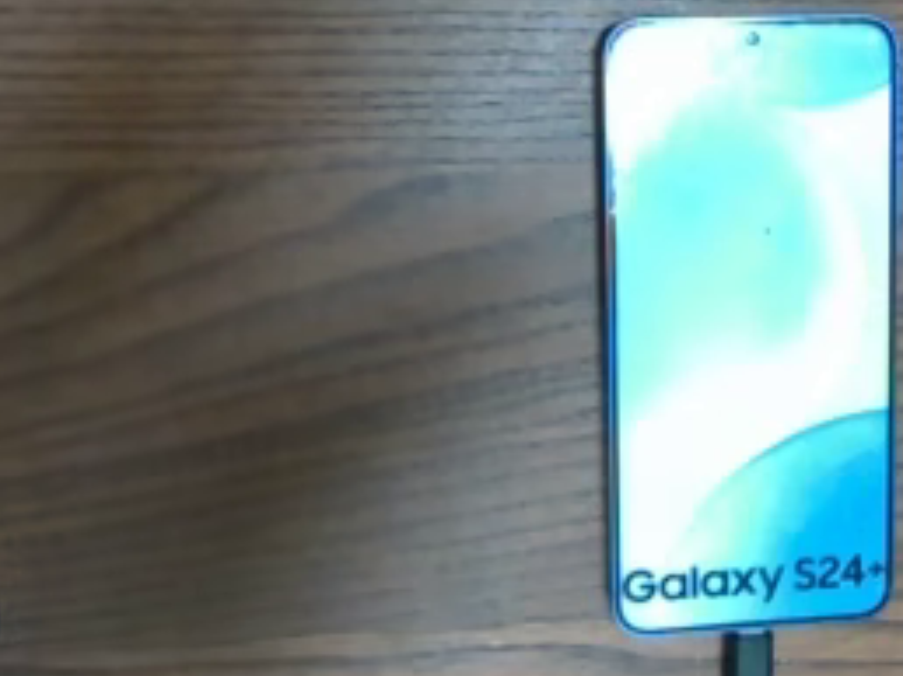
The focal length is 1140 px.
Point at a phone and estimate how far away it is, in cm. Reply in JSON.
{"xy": [747, 99], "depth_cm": 28.5}
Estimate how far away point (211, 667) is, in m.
0.290
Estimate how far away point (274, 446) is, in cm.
28.7
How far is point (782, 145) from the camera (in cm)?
28.7
